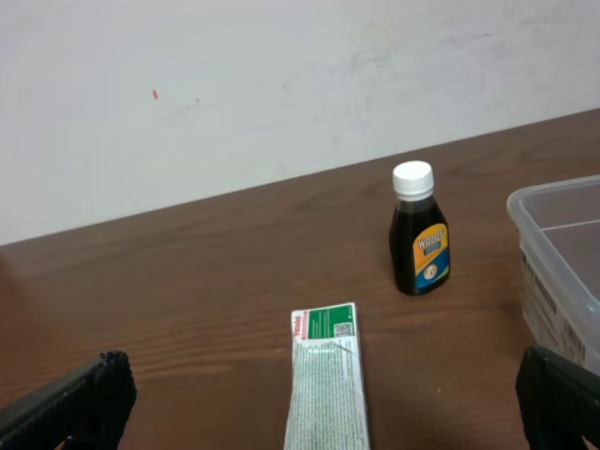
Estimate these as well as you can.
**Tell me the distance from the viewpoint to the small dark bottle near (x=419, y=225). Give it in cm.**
The camera is 31.6 cm from the small dark bottle near (x=419, y=225).

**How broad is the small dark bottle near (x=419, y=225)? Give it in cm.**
Best guess: 4.7 cm.

